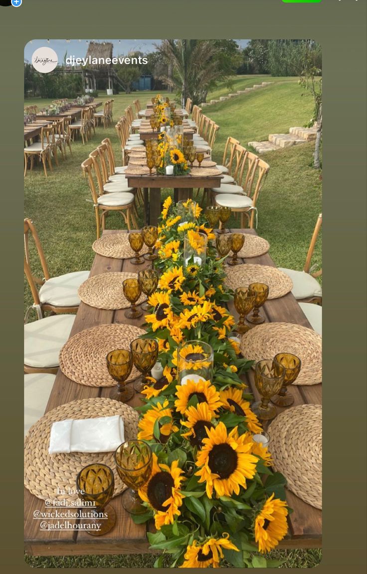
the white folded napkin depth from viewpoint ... 170 centimeters
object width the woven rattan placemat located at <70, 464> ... 33 centimeters
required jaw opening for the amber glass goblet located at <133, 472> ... 8 centimeters
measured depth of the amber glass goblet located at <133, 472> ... 145 centimeters
